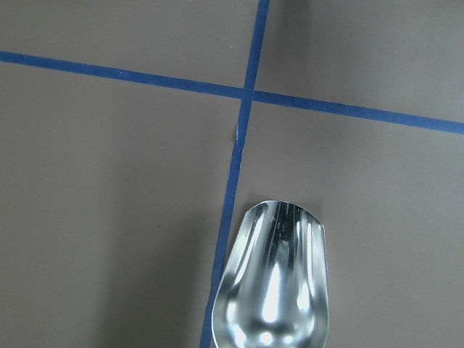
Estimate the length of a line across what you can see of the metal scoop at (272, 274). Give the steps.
Actual span ≈ 9.2 cm
Edges: (223, 274), (325, 274)
Span in pixels = 325 - 223 = 102 px
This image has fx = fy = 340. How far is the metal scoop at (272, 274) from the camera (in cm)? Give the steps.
Distance from the camera = focal length · actual span / span in pixels = 340 · 9.2 / 102 = 30.7 cm
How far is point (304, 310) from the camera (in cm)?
29.2
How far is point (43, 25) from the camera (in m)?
0.32
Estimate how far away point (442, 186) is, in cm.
31.0
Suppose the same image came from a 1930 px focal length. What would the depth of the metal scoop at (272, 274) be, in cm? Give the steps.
Distance from the camera = focal length · actual span / span in pixels = 1930 · 9.2 / 102 = 174.1 cm
